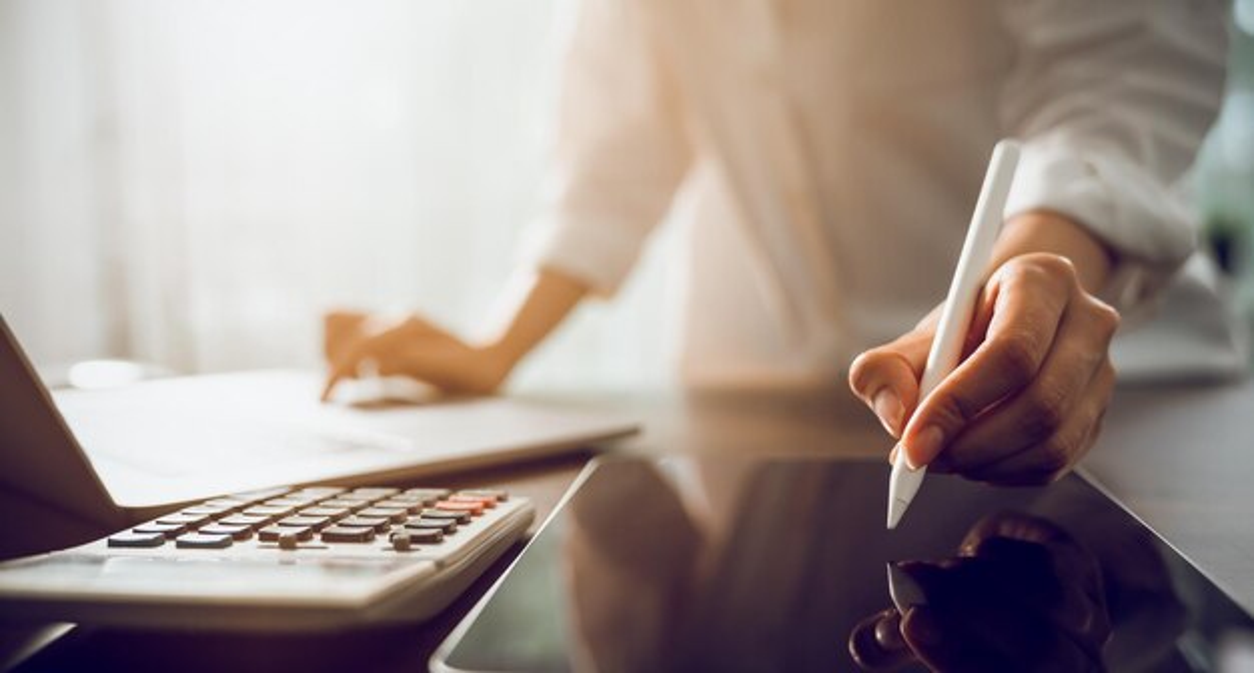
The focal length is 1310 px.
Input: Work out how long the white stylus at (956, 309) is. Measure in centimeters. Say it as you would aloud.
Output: Sixteen centimetres
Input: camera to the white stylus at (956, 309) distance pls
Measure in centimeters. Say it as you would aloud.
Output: Fifty-one centimetres
